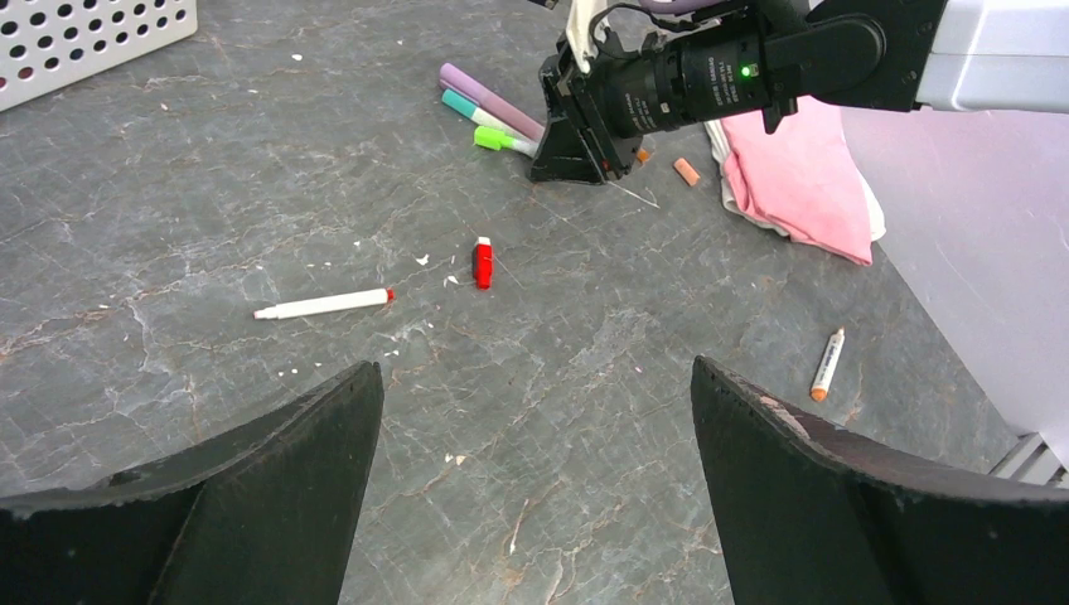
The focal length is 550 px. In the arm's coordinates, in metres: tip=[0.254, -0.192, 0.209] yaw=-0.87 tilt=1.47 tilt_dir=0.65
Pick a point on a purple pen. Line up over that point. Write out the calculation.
Purple pen: pixel (454, 81)
Spot straight below the gripper: (392, 518)
Offset right in the image ≈ -0.002 m
Offset up in the image ≈ 0.355 m
Image right, in the arm's axes = (cos(yaw), sin(yaw)) = (cos(-0.87), sin(-0.87)) = (0.645, -0.764)
Image up, in the arm's axes = (-sin(yaw), cos(yaw)) = (0.764, 0.645)
Move = offset right × image right + offset up × image up = -0.002 × (0.645, -0.764) + 0.355 × (0.764, 0.645) = (0.270, 0.231) m
Goal = tip + move = (0.254, -0.192) + (0.270, 0.231) = (0.524, 0.039) m
Distance to move = √(0.270² + 0.231²) = 0.355 m
Lined up before the move (within 0.02 m)? 0.355 ≥ 0.02, so no
